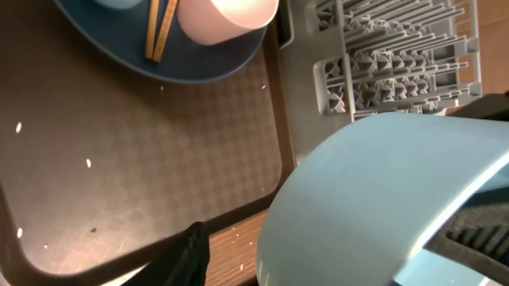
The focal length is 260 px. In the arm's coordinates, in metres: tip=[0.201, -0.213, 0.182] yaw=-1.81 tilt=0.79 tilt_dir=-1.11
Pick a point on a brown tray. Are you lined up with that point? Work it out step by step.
Brown tray: at (184, 145)
Where the gripper would land if lowered straight down: (135, 181)
Error right in the image ≈ 0.048 m
Error up in the image ≈ 0.034 m
Image right, in the arm's axes = (cos(yaw), sin(yaw)) = (cos(-1.81), sin(-1.81)) = (-0.237, -0.972)
Image up, in the arm's axes = (-sin(yaw), cos(yaw)) = (0.972, -0.237)
Move = error right × image right + error up × image up = 0.048 × (-0.237, -0.972) + 0.034 × (0.972, -0.237) = (0.022, -0.055) m
Target = tip + move = (0.201, -0.213) + (0.022, -0.055) = (0.223, -0.268) m
Distance to move = √(0.022² + (-0.055)²) = 0.059 m
Lined up (within 0.02 m)? 0.059 ≥ 0.02, so no
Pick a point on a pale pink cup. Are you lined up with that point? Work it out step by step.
Pale pink cup: at (216, 20)
Where the gripper would land if lowered straight down: (135, 181)
Error right in the image ≈ 0.047 m
Error up in the image ≈ 0.141 m
Image right, in the arm's axes = (cos(yaw), sin(yaw)) = (cos(-1.81), sin(-1.81)) = (-0.237, -0.972)
Image up, in the arm's axes = (-sin(yaw), cos(yaw)) = (0.972, -0.237)
Move = error right × image right + error up × image up = 0.047 × (-0.237, -0.972) + 0.141 × (0.972, -0.237) = (0.126, -0.079) m
Target = tip + move = (0.201, -0.213) + (0.126, -0.079) = (0.327, -0.292) m
Distance to move = √(0.126² + (-0.079)²) = 0.149 m
Lined up (within 0.02 m)? 0.149 ≥ 0.02, so no
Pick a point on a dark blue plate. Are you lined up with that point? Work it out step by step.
Dark blue plate: at (193, 63)
Where the gripper would land if lowered straight down: (135, 181)
Error right in the image ≈ 0.051 m
Error up in the image ≈ 0.119 m
Image right, in the arm's axes = (cos(yaw), sin(yaw)) = (cos(-1.81), sin(-1.81)) = (-0.237, -0.972)
Image up, in the arm's axes = (-sin(yaw), cos(yaw)) = (0.972, -0.237)
Move = error right × image right + error up × image up = 0.051 × (-0.237, -0.972) + 0.119 × (0.972, -0.237) = (0.104, -0.078) m
Target = tip + move = (0.201, -0.213) + (0.104, -0.078) = (0.305, -0.291) m
Distance to move = √(0.104² + (-0.078)²) = 0.130 m
Lined up (within 0.02 m)? 0.130 ≥ 0.02, so no
